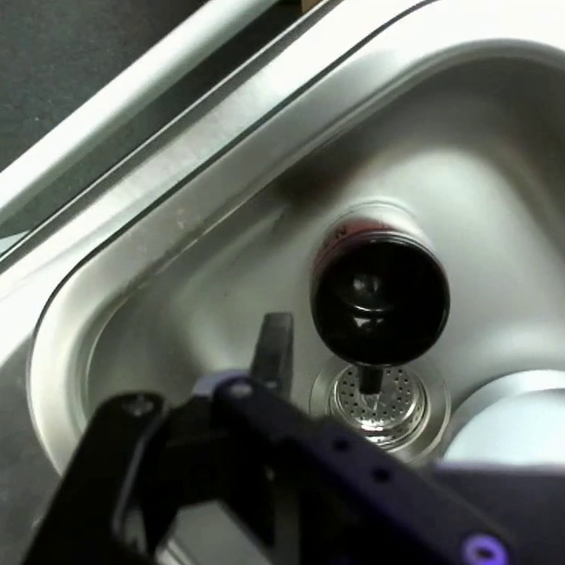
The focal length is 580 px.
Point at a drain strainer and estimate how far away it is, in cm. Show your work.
Location: (387, 413)
Edge pixels: (340, 372), (418, 425)
Apparent span = sqrt((418 - 340)^2 + (425 - 372)^2) = 94 px
True span: about 8.1 cm
Distance = focal length * true span / apparent span = 580 * 8.1 / 94 = 50.0 cm
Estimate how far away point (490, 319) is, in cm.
46.0
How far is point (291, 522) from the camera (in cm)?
10.1
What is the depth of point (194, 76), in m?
0.290
